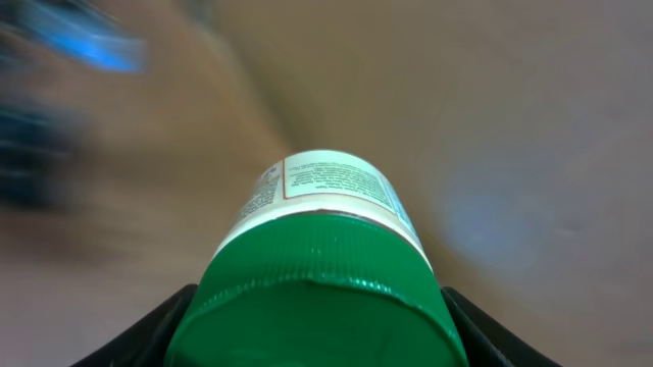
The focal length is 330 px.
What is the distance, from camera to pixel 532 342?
33.1cm

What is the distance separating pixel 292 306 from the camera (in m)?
0.063

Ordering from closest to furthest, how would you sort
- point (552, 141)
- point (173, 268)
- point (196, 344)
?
point (196, 344)
point (552, 141)
point (173, 268)

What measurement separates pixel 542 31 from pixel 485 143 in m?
0.100

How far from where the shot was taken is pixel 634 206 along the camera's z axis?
0.776ft

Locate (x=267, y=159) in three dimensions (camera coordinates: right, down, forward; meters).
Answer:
(-0.085, -0.034, 0.502)

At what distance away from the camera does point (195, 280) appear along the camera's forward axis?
36.4cm

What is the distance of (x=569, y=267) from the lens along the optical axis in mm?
283

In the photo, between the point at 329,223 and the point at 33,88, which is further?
the point at 33,88

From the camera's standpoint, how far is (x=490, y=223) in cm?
32.8

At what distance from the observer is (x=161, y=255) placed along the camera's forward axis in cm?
36.8

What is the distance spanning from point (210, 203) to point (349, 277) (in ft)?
1.293

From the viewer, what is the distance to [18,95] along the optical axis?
43.2 centimetres

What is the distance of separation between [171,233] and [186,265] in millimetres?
43

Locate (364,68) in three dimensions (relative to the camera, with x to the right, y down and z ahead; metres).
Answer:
(0.050, -0.137, 0.400)

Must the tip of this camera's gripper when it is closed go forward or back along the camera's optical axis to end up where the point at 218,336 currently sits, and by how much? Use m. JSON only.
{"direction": "back", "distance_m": 0.031}

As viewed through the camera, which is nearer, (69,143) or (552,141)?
(552,141)

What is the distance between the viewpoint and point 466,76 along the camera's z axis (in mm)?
304

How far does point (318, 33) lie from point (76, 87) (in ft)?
1.162

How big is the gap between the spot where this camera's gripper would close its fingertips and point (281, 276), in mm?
37

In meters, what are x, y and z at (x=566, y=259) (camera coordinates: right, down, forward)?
(0.209, 0.067, 0.282)

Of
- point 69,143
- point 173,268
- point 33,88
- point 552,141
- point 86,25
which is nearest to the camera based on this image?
point 86,25

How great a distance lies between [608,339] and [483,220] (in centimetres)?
13.5

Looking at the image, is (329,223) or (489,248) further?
(489,248)

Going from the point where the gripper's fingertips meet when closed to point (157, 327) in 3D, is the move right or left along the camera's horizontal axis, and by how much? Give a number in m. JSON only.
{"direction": "left", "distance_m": 0.035}

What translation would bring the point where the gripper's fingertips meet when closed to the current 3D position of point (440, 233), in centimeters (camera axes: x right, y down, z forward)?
(13.4, 2.5, 28.6)

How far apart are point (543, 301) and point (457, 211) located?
11.2cm
